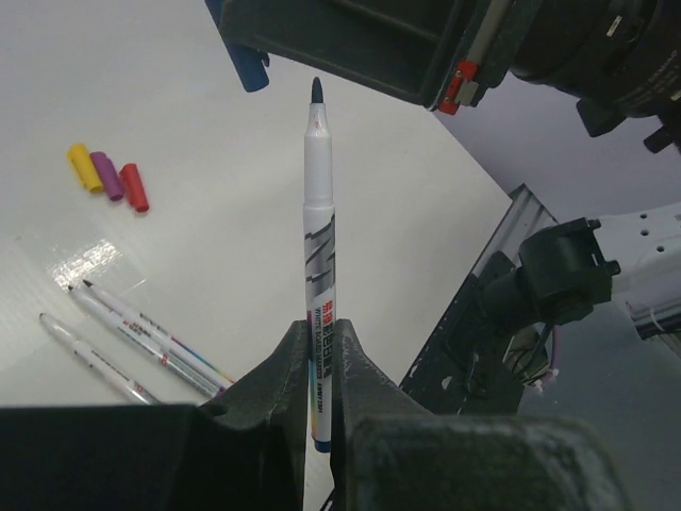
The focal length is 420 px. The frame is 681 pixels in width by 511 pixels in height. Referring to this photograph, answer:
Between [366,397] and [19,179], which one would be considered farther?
[19,179]

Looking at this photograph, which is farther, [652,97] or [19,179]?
[19,179]

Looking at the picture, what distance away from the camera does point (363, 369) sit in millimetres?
98

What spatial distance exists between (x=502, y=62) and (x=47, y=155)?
33.3cm

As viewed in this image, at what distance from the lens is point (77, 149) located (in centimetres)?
32.2

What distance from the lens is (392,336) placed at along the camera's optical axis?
41.3 centimetres

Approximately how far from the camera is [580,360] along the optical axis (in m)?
0.564

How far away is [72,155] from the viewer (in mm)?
320

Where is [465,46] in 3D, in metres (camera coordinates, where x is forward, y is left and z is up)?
(0.148, -0.043, 0.077)

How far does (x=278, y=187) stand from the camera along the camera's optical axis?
424 mm

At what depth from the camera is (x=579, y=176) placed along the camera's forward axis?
64.4cm

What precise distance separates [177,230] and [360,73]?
0.240 m

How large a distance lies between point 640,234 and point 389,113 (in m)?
0.361

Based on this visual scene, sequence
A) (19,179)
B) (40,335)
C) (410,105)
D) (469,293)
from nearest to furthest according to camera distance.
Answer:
(40,335) → (19,179) → (469,293) → (410,105)

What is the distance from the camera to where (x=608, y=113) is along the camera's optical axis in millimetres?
223

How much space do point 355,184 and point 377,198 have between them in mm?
31

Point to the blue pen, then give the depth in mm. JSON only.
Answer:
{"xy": [318, 213], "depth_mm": 126}

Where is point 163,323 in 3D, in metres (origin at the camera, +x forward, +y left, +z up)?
(0.306, 0.136, -0.047)
